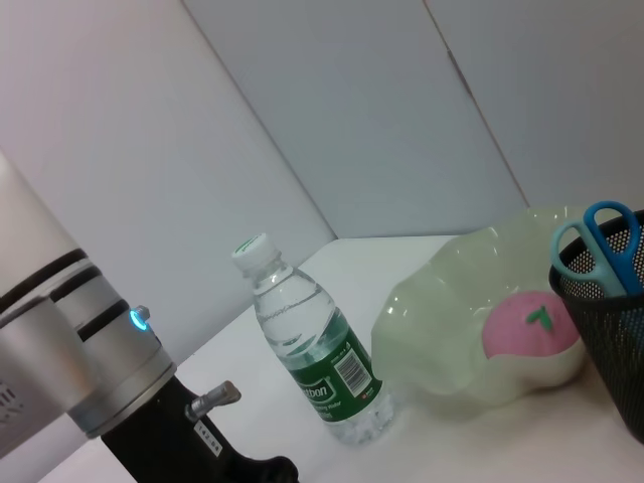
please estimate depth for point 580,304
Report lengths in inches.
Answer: 11.8 in
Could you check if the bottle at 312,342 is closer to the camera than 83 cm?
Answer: yes
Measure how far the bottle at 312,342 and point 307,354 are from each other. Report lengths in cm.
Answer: 1.0 cm
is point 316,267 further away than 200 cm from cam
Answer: no
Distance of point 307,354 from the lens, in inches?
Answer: 17.5 in
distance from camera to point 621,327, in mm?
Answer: 286 mm
